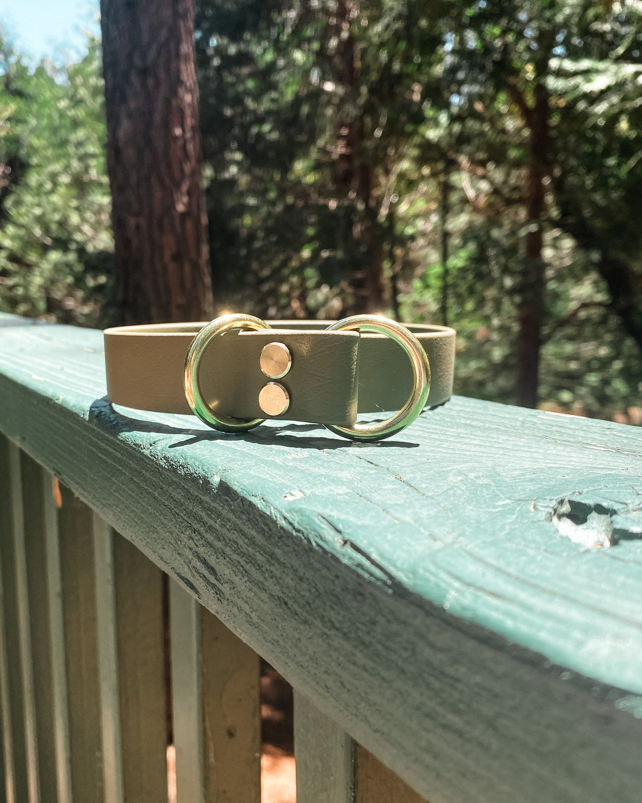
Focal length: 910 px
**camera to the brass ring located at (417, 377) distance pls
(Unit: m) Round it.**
Maybe 0.26 m.

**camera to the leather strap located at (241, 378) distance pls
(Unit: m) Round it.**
Maybe 0.27 m.

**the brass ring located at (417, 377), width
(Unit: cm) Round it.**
That'd be about 3 cm.

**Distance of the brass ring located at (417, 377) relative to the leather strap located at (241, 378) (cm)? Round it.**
I'd say 5 cm.

